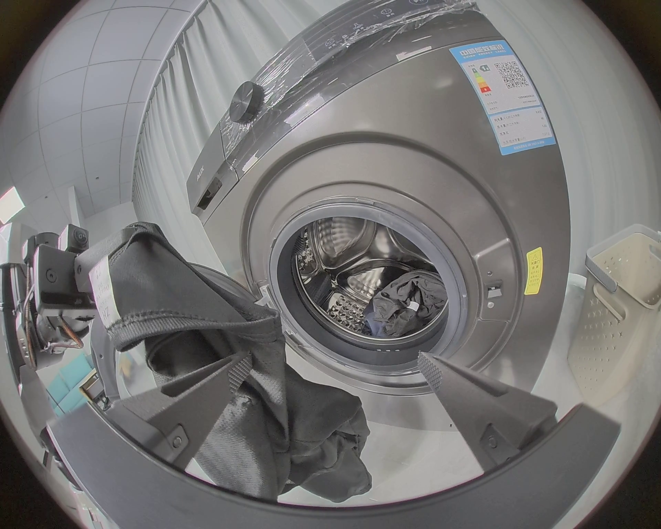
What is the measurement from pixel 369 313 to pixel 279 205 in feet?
1.232

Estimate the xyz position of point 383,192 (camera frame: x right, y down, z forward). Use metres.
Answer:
(0.056, -0.076, 0.179)

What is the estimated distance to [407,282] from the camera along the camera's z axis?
0.411 metres

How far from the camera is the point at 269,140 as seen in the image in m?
0.194

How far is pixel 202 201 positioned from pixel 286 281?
250 millimetres

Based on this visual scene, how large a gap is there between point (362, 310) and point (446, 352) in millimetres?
388

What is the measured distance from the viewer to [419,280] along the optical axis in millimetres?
389

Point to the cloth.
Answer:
(227, 324)

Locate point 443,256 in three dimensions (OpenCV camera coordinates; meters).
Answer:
(0.121, -0.008, 0.173)

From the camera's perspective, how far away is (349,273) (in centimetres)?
62.4

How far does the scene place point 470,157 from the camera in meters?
0.119

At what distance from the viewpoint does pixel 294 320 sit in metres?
0.356

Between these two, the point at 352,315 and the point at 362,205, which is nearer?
the point at 362,205

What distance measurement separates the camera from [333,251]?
0.611 meters

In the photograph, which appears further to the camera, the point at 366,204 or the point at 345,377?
the point at 345,377

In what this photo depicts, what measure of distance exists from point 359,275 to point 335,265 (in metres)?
0.092

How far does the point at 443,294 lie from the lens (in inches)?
13.84

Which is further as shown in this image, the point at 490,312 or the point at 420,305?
the point at 420,305
